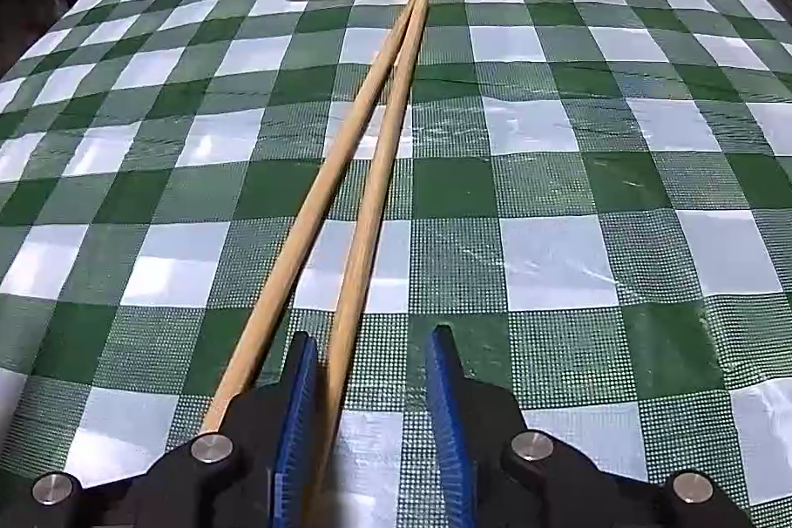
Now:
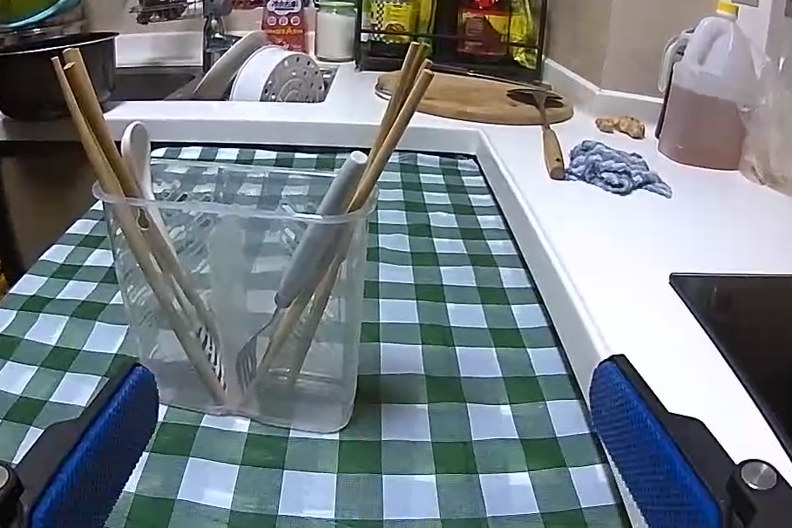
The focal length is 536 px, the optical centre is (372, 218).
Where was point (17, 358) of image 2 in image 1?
[114, 17]
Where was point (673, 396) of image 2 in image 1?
out of view
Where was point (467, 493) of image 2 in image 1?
[688, 46]
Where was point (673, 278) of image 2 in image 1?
out of view
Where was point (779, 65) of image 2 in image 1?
out of view
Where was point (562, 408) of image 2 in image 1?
out of view
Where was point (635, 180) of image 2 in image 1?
out of view
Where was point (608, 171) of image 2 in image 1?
out of view
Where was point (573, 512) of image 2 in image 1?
out of view
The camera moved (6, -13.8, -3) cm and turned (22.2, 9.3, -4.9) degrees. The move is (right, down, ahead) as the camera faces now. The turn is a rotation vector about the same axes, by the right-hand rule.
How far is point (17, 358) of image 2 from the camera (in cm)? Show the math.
In image 1: (114, 17)
Lens distortion: too large to triangulate
Depth by eye ≈ 33.8 cm
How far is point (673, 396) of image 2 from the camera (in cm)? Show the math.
In image 1: out of view, so can't triangulate
Depth by eye ≈ 27.1 cm
